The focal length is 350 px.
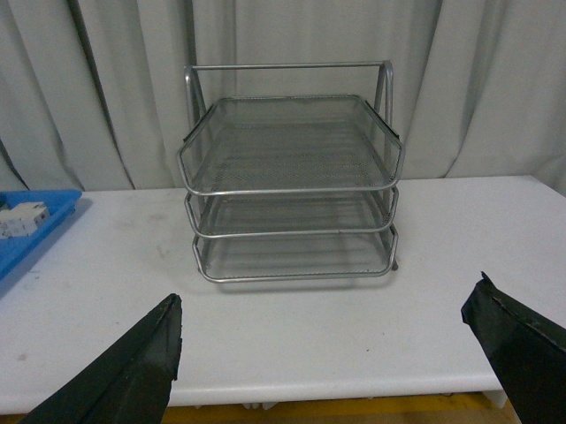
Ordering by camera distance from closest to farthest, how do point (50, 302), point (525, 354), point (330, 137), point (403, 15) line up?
point (525, 354) → point (50, 302) → point (403, 15) → point (330, 137)

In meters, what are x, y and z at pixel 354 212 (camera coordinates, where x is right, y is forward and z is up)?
(0.129, 0.642, 0.007)

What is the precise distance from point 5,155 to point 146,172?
0.921 feet

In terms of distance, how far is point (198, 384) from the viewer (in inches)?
14.48

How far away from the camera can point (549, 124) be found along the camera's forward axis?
692 millimetres

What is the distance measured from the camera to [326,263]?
0.531m

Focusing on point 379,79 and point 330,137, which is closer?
point 379,79

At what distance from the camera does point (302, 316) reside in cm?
44.7

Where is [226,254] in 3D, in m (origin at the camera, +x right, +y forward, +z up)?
(-0.089, 0.552, -0.060)

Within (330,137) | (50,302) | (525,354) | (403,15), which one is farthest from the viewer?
(330,137)

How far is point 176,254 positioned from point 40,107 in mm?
395

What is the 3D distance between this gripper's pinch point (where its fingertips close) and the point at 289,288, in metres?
0.400

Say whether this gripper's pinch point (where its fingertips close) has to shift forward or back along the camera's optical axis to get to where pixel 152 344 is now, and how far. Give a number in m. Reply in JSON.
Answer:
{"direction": "back", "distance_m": 0.021}

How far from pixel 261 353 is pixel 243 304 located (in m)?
0.083

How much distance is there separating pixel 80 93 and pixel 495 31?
74.0cm

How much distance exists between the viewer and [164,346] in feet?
0.283

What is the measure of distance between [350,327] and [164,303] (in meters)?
0.373

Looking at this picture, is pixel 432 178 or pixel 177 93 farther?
pixel 432 178

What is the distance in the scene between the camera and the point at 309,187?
15.40 inches

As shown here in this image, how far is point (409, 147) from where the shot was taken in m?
0.718

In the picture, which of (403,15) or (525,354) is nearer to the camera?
(525,354)

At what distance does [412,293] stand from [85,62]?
2.151 feet

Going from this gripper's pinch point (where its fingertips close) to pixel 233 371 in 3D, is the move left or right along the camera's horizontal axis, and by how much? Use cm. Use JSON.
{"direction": "left", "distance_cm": 6.3}

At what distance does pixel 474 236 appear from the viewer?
588mm

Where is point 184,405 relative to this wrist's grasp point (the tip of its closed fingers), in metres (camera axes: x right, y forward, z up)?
(-0.111, 0.265, -0.176)

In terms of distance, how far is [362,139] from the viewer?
0.674m

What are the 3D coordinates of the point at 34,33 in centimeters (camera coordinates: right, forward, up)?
(-40.9, 57.3, 30.1)
